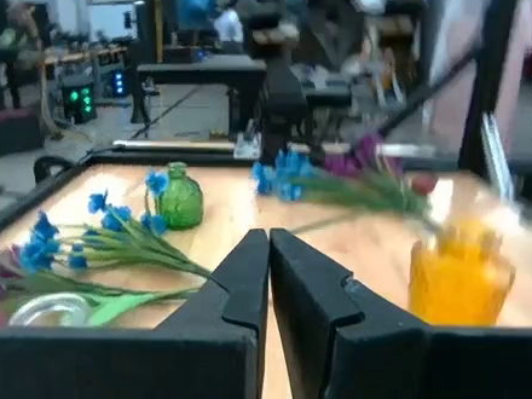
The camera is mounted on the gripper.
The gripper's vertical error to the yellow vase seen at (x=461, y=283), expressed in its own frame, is 11.2 centimetres down.
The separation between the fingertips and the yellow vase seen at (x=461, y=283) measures 24.7 centimetres.
